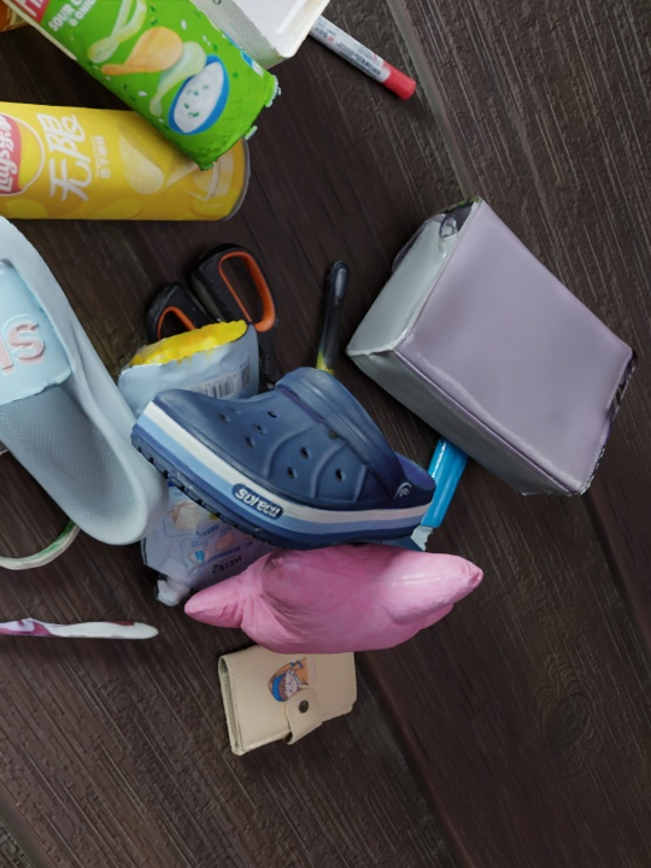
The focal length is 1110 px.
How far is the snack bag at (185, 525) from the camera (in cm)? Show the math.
Edges: (183, 331), (217, 581)
Physical size ≈ 16.8 cm
Apparent size = √((217 - 183)² + (581 - 331)²) = 252 px
Depth = focal length × physical size / apparent size = 1110 × 16.8 / 252 = 74.0 cm
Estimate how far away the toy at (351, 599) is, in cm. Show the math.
Edges: (184, 605), (477, 586)
Physical size ≈ 19.5 cm
Apparent size = √((477 - 184)² + (605 - 586)²) = 294 px
Depth = focal length × physical size / apparent size = 1110 × 19.5 / 294 = 73.6 cm
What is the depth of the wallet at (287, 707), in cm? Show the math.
Edges: (222, 698), (357, 698)
Physical size ≈ 10.3 cm
Apparent size = 357 - 222 = 135 px
Depth = focal length × physical size / apparent size = 1110 × 10.3 / 135 = 84.7 cm
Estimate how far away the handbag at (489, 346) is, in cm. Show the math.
Edges: (393, 263), (609, 434)
Physical size ≈ 21.2 cm
Apparent size = √((609 - 393)² + (434 - 263)²) = 275 px
Depth = focal length × physical size / apparent size = 1110 × 21.2 / 275 = 85.6 cm
